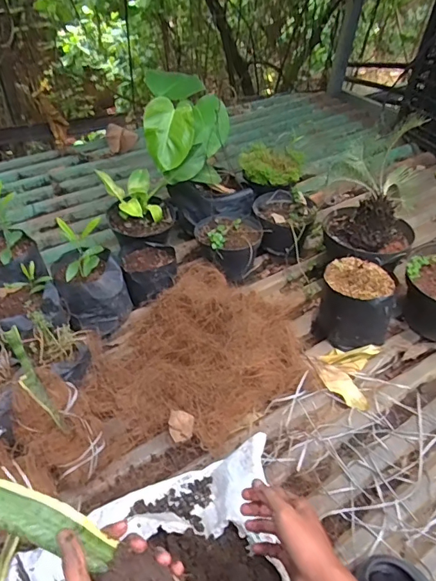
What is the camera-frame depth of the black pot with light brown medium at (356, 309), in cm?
100.2
